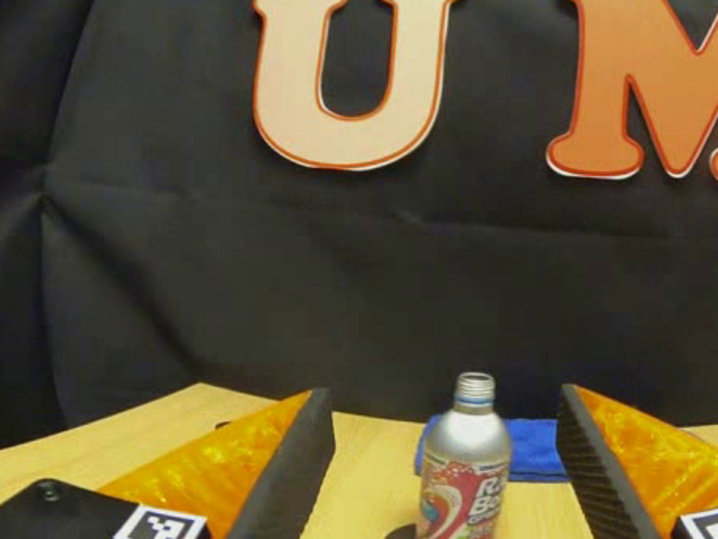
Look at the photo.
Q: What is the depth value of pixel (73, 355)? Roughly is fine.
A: 32 inches
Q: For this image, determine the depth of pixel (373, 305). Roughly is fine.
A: 26 inches
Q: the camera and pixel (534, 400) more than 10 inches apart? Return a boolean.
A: true
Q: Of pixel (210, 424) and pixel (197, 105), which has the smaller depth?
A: pixel (210, 424)
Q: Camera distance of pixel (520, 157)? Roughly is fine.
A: 23 inches
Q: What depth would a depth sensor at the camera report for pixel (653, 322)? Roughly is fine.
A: 22 inches
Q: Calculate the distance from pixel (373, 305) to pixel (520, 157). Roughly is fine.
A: 11 inches
